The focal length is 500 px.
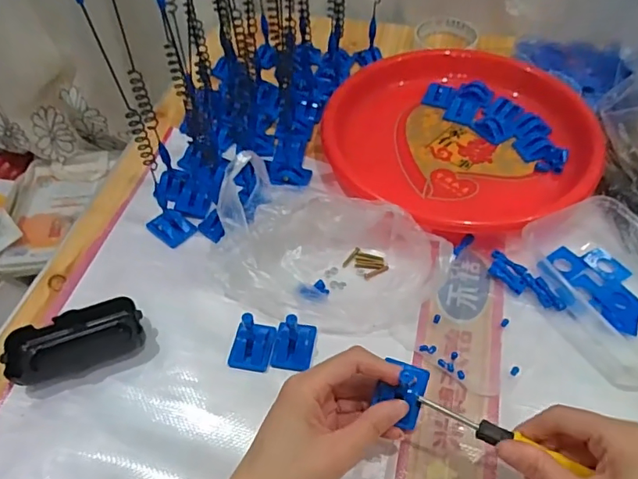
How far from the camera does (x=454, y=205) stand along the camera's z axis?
553 mm

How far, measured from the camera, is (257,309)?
0.468 meters

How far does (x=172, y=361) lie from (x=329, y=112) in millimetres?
336

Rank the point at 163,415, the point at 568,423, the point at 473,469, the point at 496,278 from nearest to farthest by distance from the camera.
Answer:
the point at 568,423, the point at 473,469, the point at 163,415, the point at 496,278

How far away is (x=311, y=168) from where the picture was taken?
0.600 meters

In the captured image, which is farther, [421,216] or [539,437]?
[421,216]

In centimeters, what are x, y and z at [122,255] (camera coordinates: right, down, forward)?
(-20.0, 1.9, 51.5)

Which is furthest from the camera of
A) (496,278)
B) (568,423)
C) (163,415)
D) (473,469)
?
(496,278)

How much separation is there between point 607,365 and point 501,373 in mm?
92

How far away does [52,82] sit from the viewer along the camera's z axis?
3.491 ft

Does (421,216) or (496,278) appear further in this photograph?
(421,216)

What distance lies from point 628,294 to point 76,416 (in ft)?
1.610

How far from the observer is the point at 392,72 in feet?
2.038

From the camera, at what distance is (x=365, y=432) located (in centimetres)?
31.1

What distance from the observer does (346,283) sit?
1.582 ft

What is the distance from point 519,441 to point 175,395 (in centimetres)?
27.1

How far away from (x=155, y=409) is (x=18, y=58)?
2.926 feet

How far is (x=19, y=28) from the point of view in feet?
3.256

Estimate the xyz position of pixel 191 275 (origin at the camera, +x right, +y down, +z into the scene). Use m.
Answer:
(-0.125, 0.037, 0.494)

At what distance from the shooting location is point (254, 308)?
467 mm

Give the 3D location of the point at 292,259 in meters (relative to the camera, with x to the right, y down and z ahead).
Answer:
(-0.026, 0.022, 0.493)

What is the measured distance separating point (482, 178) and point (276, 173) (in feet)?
0.751

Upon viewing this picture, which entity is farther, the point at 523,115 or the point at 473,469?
the point at 523,115
